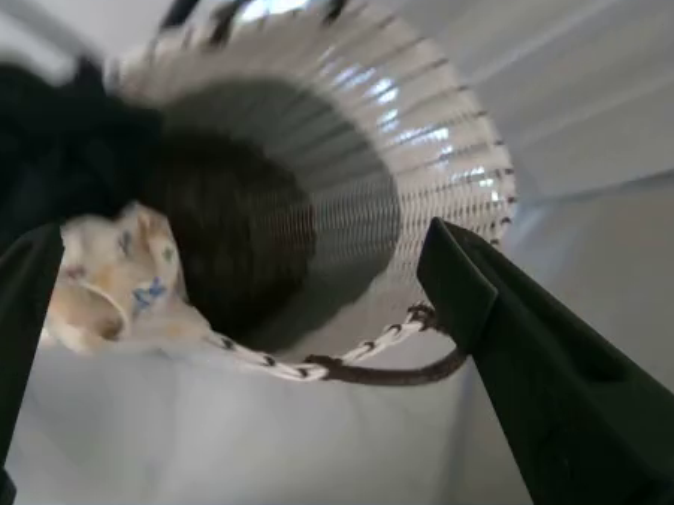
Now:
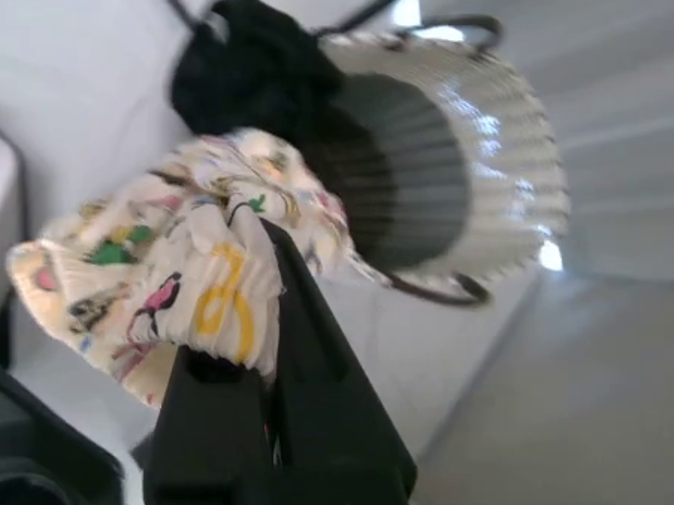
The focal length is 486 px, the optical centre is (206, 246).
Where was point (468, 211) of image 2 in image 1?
[398, 198]
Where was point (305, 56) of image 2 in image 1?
[64, 107]
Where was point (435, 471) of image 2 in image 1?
[471, 482]
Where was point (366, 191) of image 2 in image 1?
[270, 210]
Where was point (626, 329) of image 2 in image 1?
[608, 249]
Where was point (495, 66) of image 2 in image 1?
[355, 25]
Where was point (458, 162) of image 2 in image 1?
[364, 146]
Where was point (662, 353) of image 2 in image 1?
[656, 265]
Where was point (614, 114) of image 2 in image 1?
[510, 27]
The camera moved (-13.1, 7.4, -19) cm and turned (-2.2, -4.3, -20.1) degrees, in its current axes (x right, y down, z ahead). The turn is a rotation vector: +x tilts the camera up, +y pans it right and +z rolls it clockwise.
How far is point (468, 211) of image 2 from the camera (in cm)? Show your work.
Match in image 1: (398, 198)
Lens distortion: small
With the camera's turn undone = (398, 198) rotated by (2.2, 4.3, 20.1) degrees = (450, 256)
Parallax in y = 256 - 211 = 45 px
Pixels from centre = 256 - 246 = 10 px
Depth = (focal length * move down - pixels from centre * move ahead) / parallax = (486 * 7.4 - 10 * (-19)) / 45 = (3596.4 - (-190)) / 45 = 3786.4 / 45 = 84.1 cm
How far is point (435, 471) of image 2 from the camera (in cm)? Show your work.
Match in image 1: (471, 482)
Lens distortion: small
With the camera's turn undone = (471, 482) rotated by (2.2, 4.3, 20.1) degrees = (416, 552)
Parallax in y = 552 - 471 = 81 px
Pixels from centre = 552 - 246 = 306 px
Depth = (focal length * move down - pixels from centre * move ahead) / parallax = (486 * 7.4 - 306 * (-19)) / 81 = (3596.4 - (-5814)) / 81 = 9410.4 / 81 = 116.2 cm
